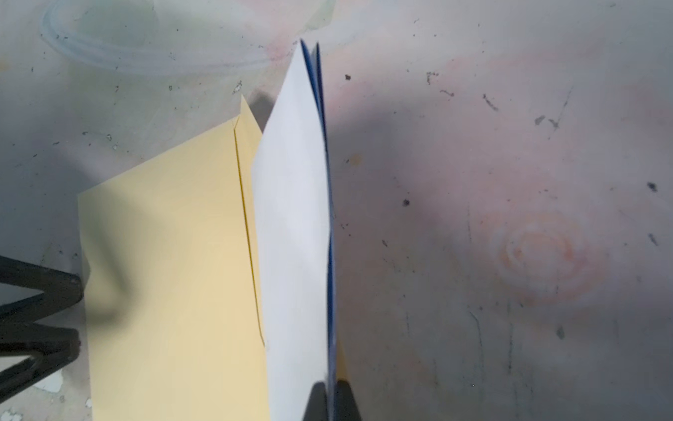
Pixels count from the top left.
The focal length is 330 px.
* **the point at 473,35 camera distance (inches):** 6.8
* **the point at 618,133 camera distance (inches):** 5.7
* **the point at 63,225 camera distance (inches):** 7.7
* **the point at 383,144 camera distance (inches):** 6.6
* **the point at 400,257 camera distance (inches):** 5.9
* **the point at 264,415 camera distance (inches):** 5.7
